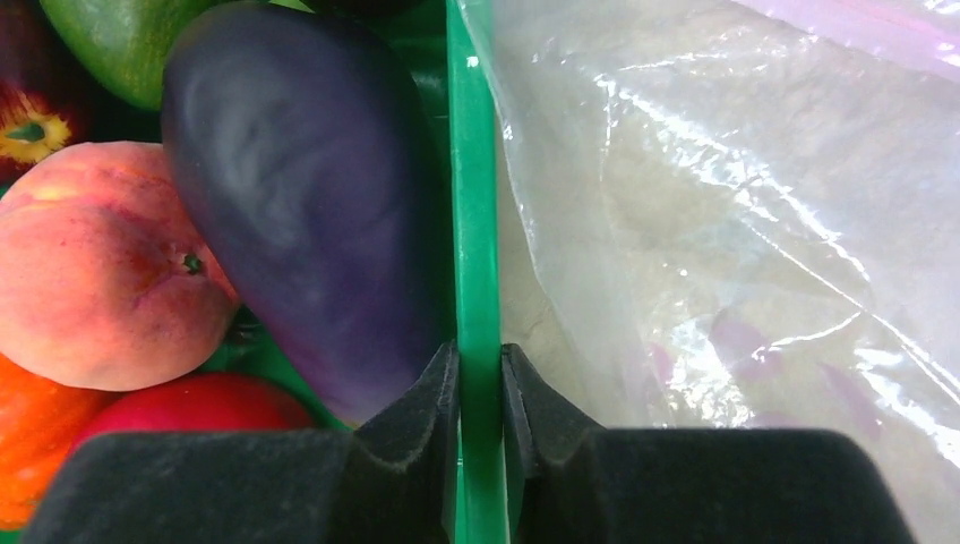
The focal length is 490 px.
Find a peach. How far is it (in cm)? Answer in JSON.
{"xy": [118, 295], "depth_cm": 13.6}
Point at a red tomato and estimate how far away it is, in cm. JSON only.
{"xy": [217, 401], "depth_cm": 16.1}
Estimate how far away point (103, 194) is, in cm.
14.1
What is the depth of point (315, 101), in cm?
12.5
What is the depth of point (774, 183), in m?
0.18
